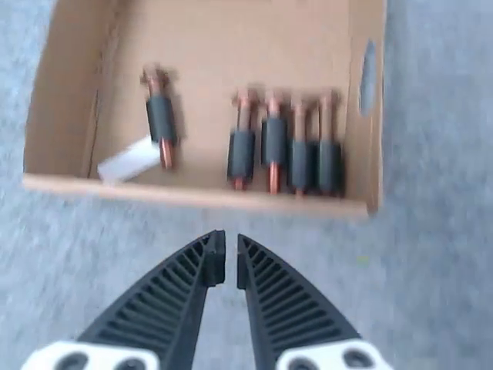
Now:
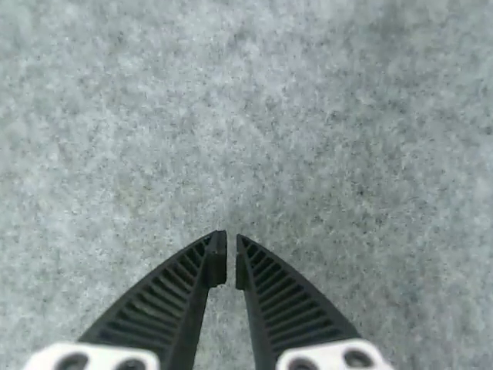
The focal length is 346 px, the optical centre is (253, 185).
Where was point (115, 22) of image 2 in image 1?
out of view
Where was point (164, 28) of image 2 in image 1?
out of view
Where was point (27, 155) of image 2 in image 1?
out of view
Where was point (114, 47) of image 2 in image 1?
out of view
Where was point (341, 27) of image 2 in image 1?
out of view
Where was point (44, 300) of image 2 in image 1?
out of view
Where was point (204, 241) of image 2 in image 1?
on the gripper
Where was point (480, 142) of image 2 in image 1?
out of view
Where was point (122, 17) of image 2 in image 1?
out of view
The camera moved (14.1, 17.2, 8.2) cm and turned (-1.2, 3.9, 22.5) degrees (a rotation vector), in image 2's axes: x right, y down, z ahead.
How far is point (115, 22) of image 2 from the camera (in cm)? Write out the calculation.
In image 1: out of view, so can't triangulate
Depth ≈ 15.0 cm
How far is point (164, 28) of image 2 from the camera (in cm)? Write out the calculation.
In image 1: out of view, so can't triangulate
Depth ≈ 14.9 cm
